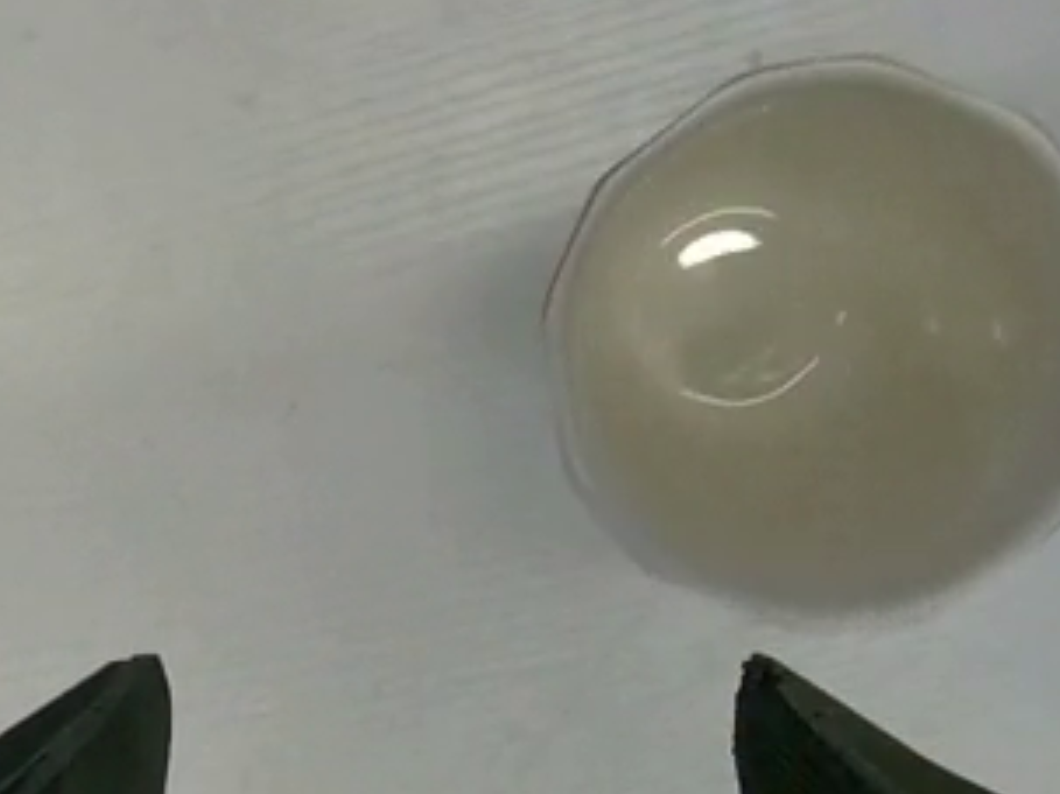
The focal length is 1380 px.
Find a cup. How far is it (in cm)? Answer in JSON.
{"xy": [834, 316], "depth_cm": 30.3}
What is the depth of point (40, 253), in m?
0.311
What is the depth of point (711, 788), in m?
0.326
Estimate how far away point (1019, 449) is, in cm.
19.9
